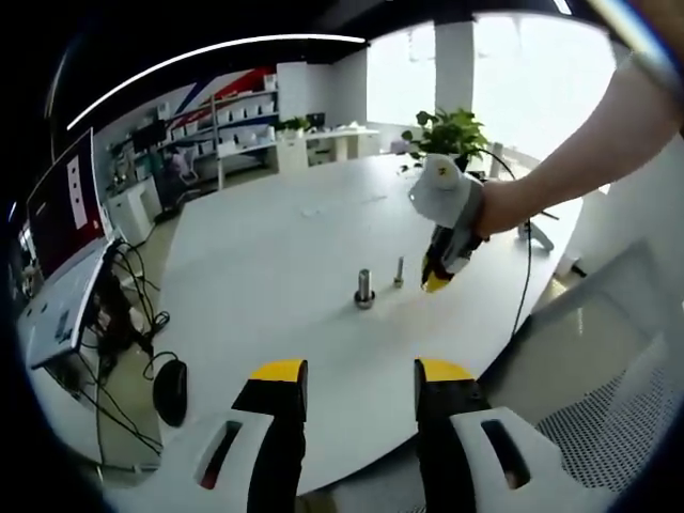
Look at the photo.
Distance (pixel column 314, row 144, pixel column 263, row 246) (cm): 435.7
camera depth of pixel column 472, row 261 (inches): 18.3
